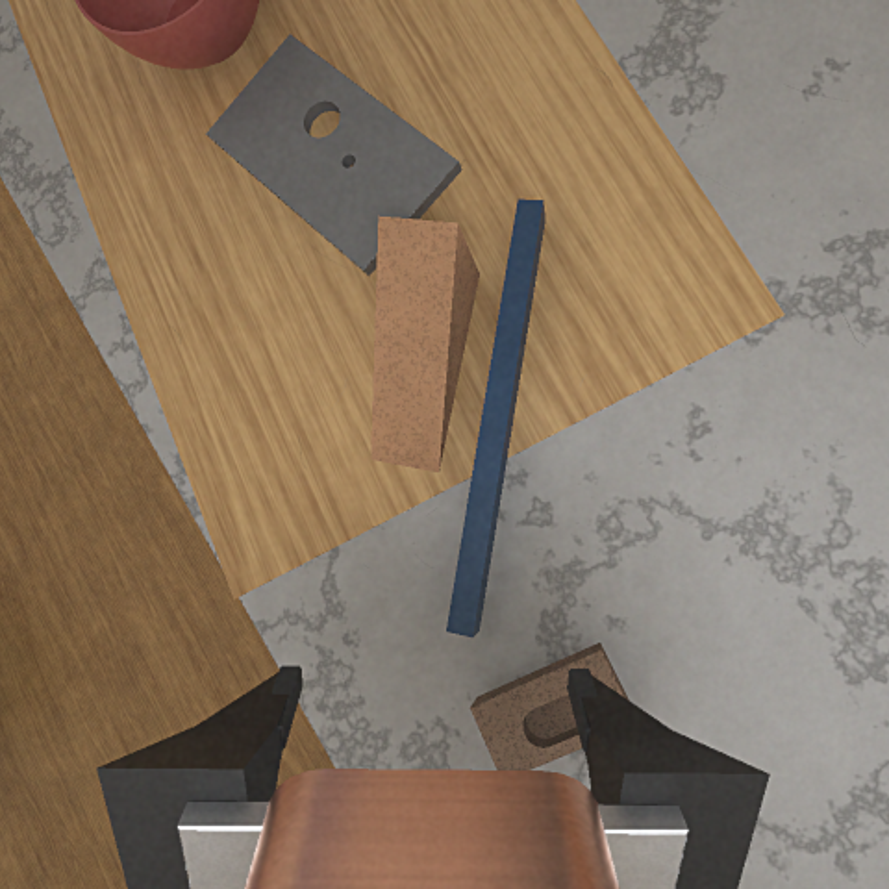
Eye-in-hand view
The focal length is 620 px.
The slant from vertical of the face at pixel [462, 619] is 90 deg.
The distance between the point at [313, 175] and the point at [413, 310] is 6.2 in.
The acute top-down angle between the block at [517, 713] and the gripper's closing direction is 26 deg.
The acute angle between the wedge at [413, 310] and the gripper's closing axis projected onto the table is 79 deg.
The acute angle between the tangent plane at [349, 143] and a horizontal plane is 0 deg.
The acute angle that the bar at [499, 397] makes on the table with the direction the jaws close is 81 deg.
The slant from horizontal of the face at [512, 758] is 0 deg.
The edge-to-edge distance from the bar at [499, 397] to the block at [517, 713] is 1.4 in.
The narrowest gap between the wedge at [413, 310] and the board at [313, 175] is 0.8 in.
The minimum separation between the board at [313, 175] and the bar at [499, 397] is 2.3 in.
